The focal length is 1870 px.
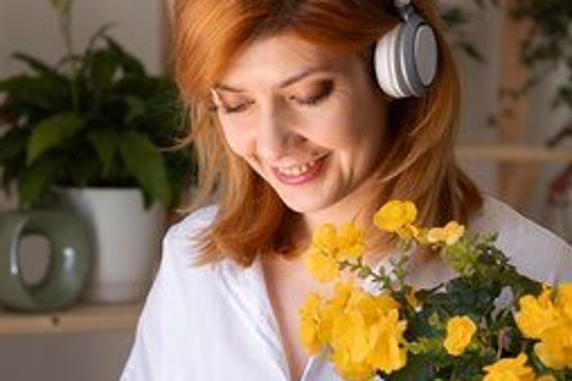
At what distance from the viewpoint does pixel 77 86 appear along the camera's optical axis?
240 cm

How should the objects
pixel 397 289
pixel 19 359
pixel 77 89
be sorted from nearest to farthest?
pixel 397 289, pixel 77 89, pixel 19 359

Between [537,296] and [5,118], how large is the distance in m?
1.17

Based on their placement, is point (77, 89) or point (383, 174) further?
point (77, 89)

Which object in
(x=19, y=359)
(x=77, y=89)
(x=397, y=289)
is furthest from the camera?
(x=19, y=359)

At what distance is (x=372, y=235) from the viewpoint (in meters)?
1.65

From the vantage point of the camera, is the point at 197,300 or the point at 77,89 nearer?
the point at 197,300

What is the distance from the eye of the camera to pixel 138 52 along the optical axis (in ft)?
9.64

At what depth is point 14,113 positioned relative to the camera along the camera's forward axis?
2420mm

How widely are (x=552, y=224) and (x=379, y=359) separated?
83.4 inches

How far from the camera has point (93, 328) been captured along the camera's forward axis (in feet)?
7.88

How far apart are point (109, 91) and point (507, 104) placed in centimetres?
111

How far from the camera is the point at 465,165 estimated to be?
3357 mm

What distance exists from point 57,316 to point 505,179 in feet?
3.92

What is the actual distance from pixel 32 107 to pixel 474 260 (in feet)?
3.63

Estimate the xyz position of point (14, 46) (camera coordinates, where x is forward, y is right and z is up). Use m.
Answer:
(2.84, -0.41, 0.22)

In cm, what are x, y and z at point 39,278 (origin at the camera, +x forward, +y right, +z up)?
(264, -35, -12)

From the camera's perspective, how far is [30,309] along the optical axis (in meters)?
2.40

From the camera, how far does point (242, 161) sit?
1691 mm

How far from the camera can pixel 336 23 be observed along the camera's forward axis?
1524 mm

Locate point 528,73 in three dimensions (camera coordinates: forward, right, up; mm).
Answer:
(3353, 432, 208)

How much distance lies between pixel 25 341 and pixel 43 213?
1.88ft

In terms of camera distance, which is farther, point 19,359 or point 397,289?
point 19,359
